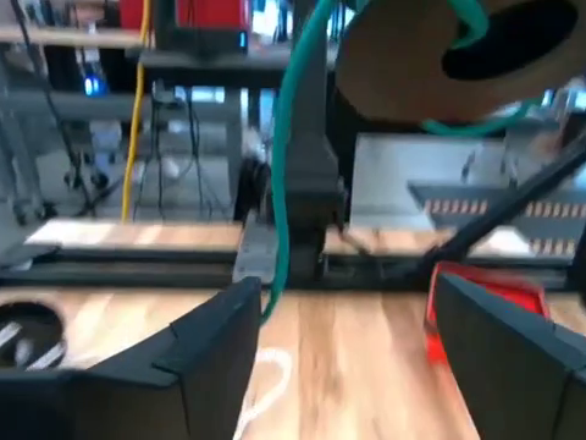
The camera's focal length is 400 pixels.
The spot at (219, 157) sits 85 inches from the camera.
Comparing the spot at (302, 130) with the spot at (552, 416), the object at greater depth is the spot at (302, 130).
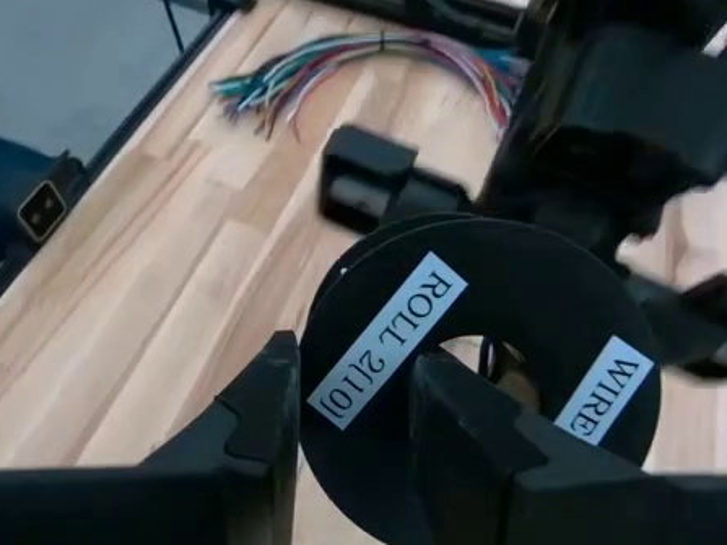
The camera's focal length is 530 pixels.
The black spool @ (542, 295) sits 4 inches from the camera.
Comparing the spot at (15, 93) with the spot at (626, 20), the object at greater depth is the spot at (15, 93).
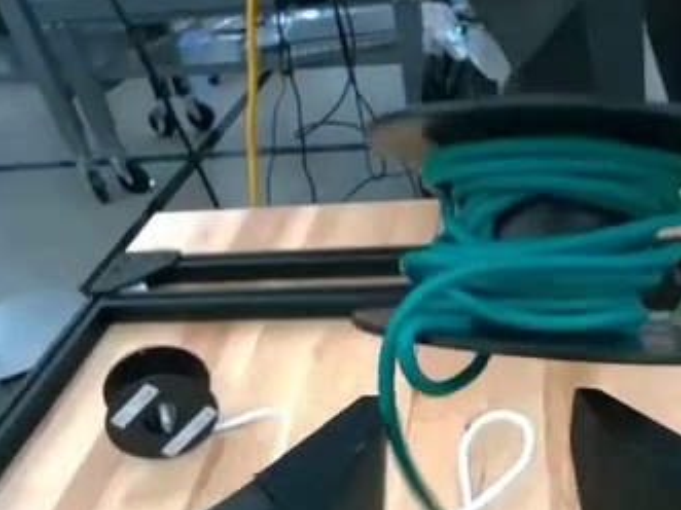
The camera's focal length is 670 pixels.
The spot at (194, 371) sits 18 inches from the camera.
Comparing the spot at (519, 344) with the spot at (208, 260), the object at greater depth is the spot at (208, 260).
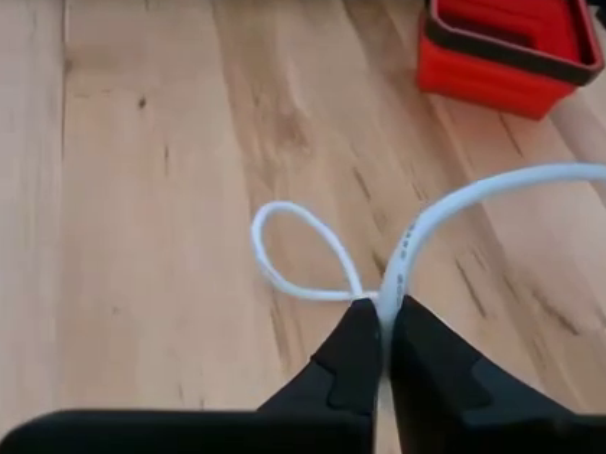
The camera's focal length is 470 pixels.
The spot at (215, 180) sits 10 inches from the camera.
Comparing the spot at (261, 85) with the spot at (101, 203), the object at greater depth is the spot at (261, 85).
